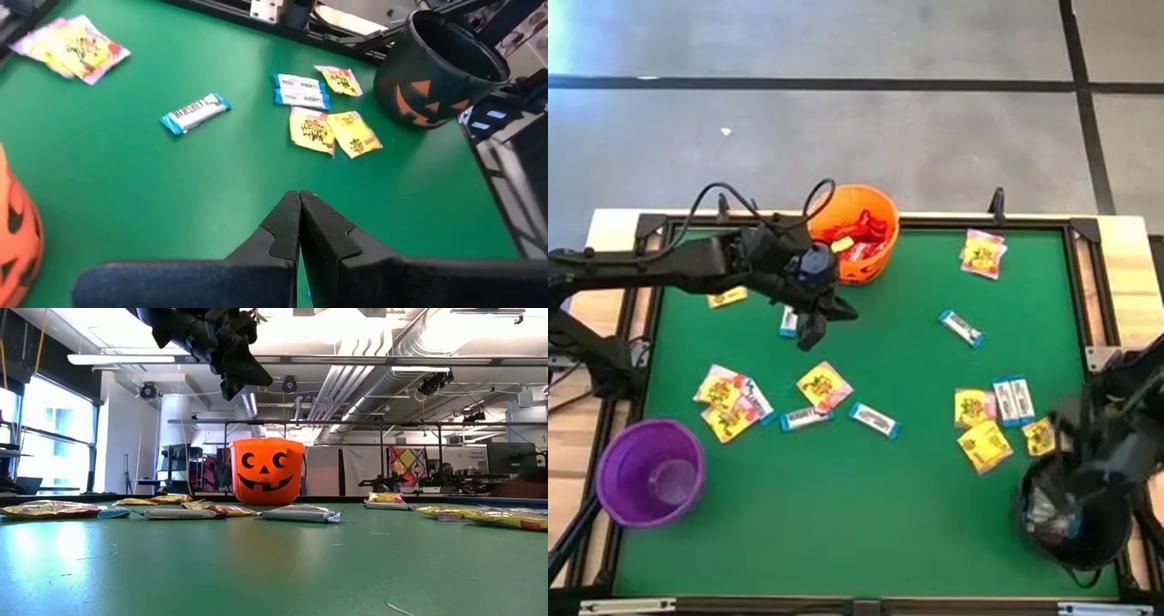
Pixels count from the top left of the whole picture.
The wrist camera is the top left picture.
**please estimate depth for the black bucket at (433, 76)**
Roughly 38.2 centimetres from the viewpoint.

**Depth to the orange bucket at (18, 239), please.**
Somewhere near 17.5 centimetres.

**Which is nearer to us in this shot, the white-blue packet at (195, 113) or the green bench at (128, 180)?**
The green bench, it seems.

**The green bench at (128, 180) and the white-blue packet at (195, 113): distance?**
Close to 11.6 centimetres.

